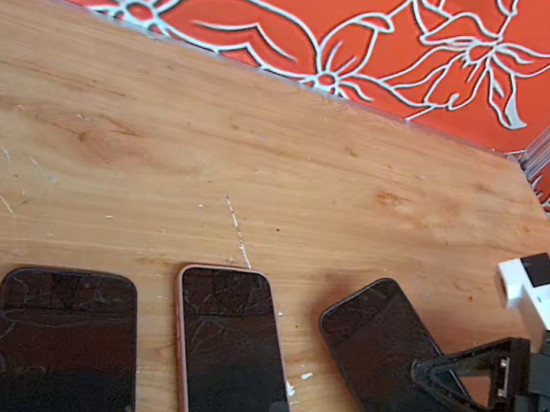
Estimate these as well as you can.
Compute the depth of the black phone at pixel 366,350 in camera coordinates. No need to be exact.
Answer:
0.41m
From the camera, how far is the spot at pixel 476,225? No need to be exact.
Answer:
0.66m
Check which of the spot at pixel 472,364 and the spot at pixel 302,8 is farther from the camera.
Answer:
the spot at pixel 302,8
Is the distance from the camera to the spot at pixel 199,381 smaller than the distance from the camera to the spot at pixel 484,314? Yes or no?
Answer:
yes
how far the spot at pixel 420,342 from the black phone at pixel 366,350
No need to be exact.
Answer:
0.05m
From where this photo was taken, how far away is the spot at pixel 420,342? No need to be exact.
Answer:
0.42m
